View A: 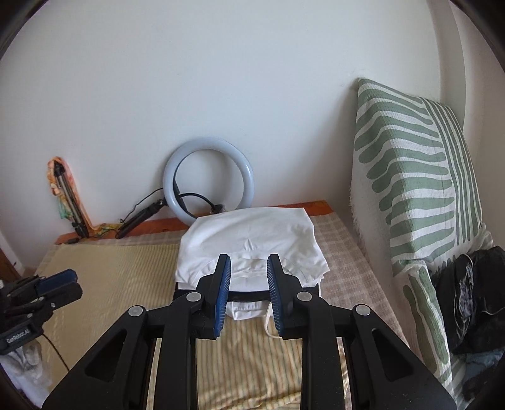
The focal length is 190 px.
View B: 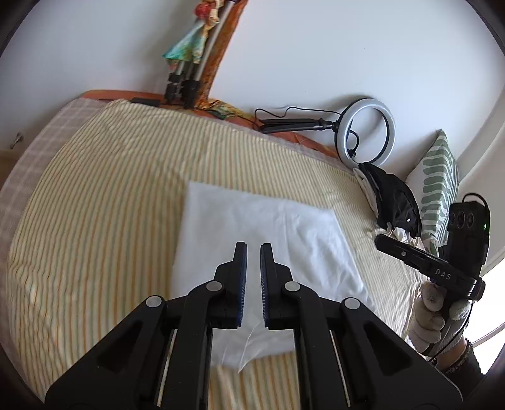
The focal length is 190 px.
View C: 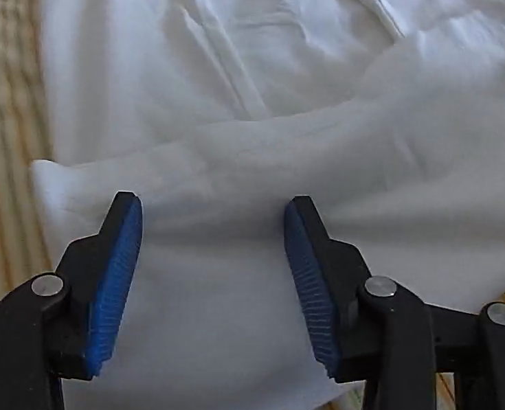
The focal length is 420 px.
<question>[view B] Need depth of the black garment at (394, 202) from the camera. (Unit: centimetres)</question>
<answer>39.6</answer>
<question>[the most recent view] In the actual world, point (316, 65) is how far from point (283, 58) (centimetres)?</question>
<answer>1.4</answer>
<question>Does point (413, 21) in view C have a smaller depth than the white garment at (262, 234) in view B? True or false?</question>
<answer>True.</answer>
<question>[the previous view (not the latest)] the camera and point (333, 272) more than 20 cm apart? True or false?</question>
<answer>True.</answer>
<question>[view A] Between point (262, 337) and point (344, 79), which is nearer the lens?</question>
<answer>point (262, 337)</answer>
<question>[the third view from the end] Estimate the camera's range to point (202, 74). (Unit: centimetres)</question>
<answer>39.0</answer>
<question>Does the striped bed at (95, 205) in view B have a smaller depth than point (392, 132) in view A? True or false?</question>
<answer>True.</answer>
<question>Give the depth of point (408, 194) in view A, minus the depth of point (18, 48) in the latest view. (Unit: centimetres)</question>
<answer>14.7</answer>
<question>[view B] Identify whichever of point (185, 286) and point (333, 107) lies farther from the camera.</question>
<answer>point (333, 107)</answer>
